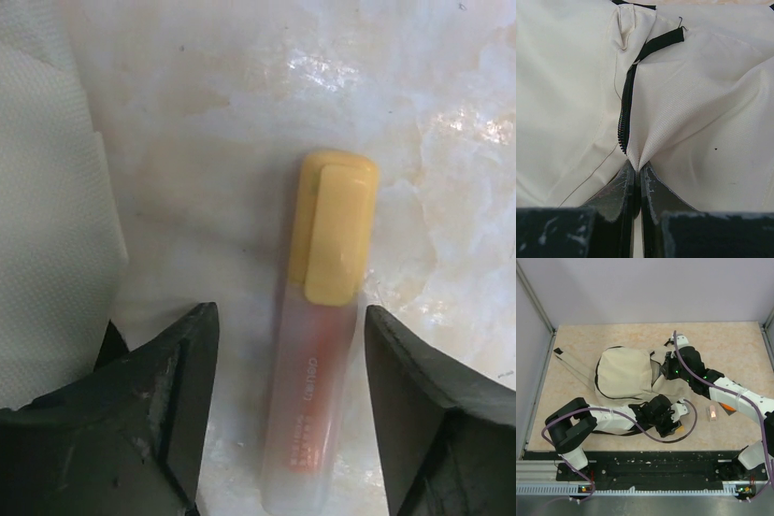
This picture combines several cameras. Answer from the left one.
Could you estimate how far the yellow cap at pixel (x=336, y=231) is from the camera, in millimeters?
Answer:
The depth is 138mm.
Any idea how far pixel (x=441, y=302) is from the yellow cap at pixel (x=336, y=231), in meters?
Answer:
roughly 0.048m
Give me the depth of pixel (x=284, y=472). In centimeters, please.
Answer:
The depth is 15.7cm.
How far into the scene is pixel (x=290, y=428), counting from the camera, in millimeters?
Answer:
About 154mm.
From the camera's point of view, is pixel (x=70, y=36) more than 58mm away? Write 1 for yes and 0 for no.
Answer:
1
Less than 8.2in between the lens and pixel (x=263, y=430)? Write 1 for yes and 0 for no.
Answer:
1
